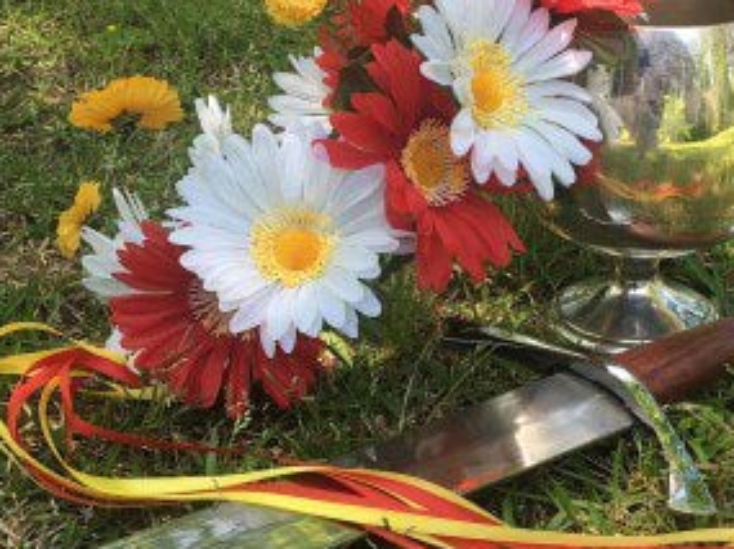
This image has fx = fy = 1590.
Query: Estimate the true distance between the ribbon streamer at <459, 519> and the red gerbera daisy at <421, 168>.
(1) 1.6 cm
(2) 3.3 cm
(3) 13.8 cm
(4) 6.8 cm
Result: 3
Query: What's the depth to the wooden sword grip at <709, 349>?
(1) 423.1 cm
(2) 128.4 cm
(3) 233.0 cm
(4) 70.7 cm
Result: 4
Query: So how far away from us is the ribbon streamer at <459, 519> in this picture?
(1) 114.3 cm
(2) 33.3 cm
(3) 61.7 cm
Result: 3
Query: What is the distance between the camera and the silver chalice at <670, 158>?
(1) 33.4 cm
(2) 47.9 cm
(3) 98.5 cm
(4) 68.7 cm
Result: 4
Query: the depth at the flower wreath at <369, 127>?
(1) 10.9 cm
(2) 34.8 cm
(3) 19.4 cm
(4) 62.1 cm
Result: 4
